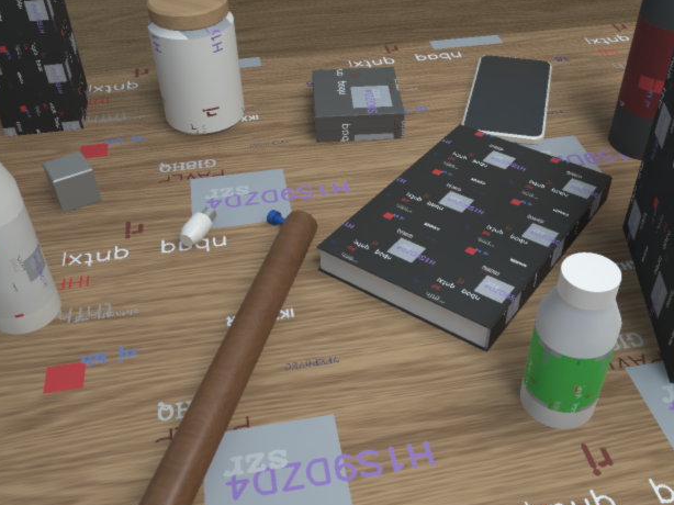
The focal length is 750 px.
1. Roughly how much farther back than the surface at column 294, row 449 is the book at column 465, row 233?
4.3 inches
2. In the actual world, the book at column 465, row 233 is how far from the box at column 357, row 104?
7.6 inches
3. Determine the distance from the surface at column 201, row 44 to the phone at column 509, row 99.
11.3 inches
